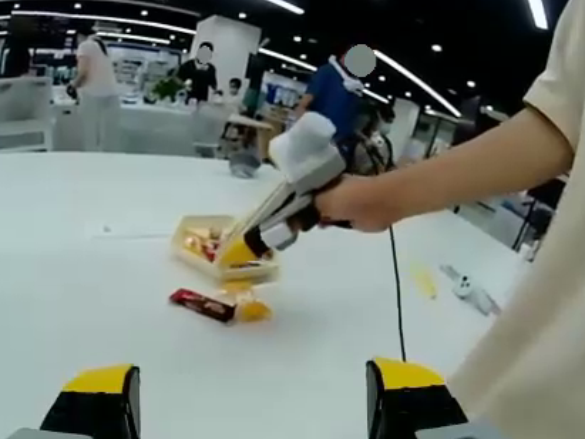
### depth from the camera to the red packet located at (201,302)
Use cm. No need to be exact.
Roughly 40 cm.

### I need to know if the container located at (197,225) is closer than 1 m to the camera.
Yep.

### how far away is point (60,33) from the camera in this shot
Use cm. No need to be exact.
Roughly 167 cm.

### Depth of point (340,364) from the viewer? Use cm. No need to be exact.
Roughly 38 cm.

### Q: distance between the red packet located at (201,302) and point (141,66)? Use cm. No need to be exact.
Roughly 589 cm.

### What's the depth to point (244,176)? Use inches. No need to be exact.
Roughly 42 in.

